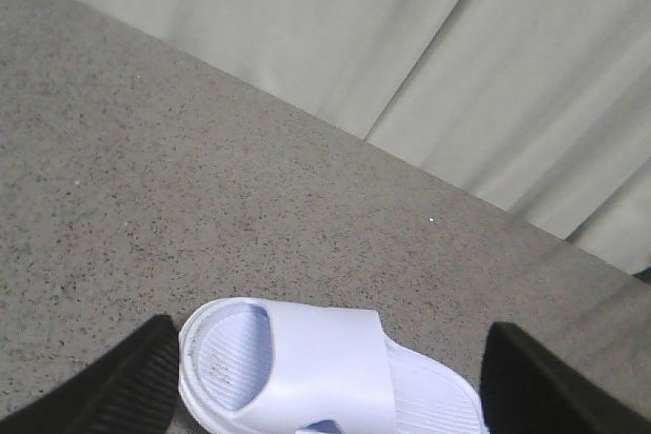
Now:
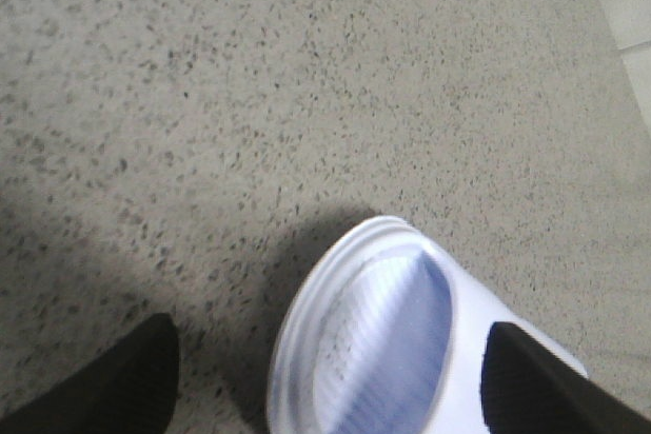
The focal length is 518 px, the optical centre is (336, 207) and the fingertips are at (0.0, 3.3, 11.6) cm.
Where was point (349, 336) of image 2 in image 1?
[221, 361]
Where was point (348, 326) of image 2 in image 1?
[217, 356]
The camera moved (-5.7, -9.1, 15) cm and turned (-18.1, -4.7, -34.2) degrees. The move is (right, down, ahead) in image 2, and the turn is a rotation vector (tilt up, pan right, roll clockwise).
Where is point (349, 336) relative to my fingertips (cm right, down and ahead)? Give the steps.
Match in image 1: (221, 361)
Lens distortion: small
With the camera's turn undone = (221, 361) rotated by (18.1, 4.7, 34.2) degrees = (248, 126)
Shift in y = 126 - 336 = -210 px
Pixels from centre = 126 - 207 = -81 px
Depth = (focal length * move down - pixels from centre * move ahead) / shift = (518 * (-9.1) - (-81) * 15) / (-210) = (-4713.8 - (-1215)) / (-210) = -3498.8 / (-210) = 16.7 cm
Right of the camera = (x - centre x) * depth / focal length = (349 - 336) * 16.7 / 518 = 0.4 cm
Down from the camera = (y - centre y) * depth / focal length = (336 - 207) * 16.7 / 518 = 4.2 cm
From the fingertips = (right, down, depth) - fingertips = (0.4, 4.2, 16.7) - (0.0, 3.3, 11.6) = (0.4, 0.9, 5.1) cm
Between the fingers? no
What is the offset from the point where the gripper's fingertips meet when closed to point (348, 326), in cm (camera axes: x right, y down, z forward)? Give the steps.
Match in image 1: (217, 356)
Lens distortion: small
With the camera's turn undone = (217, 356) rotated by (18.1, 4.7, 34.2) degrees = (247, 120)
Shift in y = 120 - 326 = -206 px
Pixels from centre = 120 - 207 = -87 px
Depth = (focal length * move down - pixels from centre * move ahead) / shift = (518 * (-9.1) - (-87) * 15) / (-206) = (-4713.8 - (-1305)) / (-206) = -3408.8 / (-206) = 16.5 cm
Right of the camera = (x - centre x) * depth / focal length = (348 - 336) * 16.5 / 518 = 0.4 cm
Down from the camera = (y - centre y) * depth / focal length = (326 - 207) * 16.5 / 518 = 3.8 cm
From the fingertips = (right, down, depth) - fingertips = (0.4, 3.8, 16.5) - (0.0, 3.3, 11.6) = (0.4, 0.5, 4.9) cm
Between the fingers? no
